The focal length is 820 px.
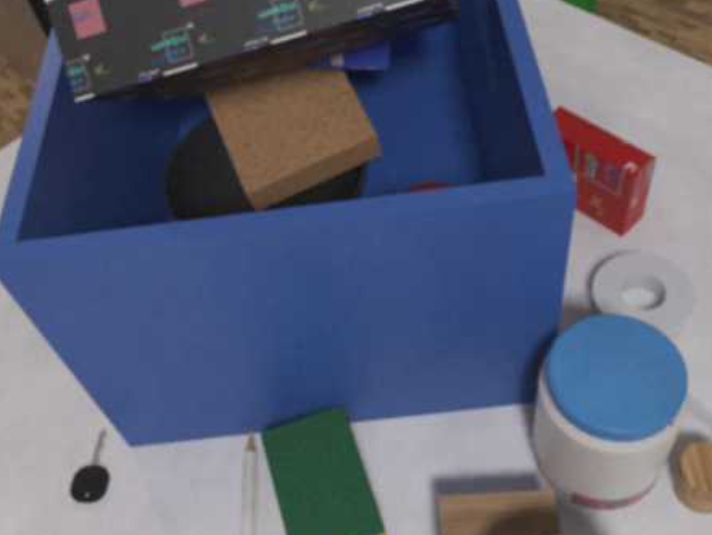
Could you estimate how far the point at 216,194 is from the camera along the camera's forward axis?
71.0 centimetres

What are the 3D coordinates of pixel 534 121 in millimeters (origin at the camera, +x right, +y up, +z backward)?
(94, 77, -435)

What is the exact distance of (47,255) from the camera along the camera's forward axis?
42.0 centimetres

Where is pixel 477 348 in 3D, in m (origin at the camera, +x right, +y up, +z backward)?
(0.076, -0.051, -0.516)

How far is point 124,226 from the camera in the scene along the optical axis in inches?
23.63

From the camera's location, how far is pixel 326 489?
20.63 inches

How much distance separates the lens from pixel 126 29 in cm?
43.7

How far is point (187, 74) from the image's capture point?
18.30 inches

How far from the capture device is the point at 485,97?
0.62 meters

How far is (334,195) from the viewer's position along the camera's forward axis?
70.0 cm

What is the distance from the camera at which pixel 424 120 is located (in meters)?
0.76
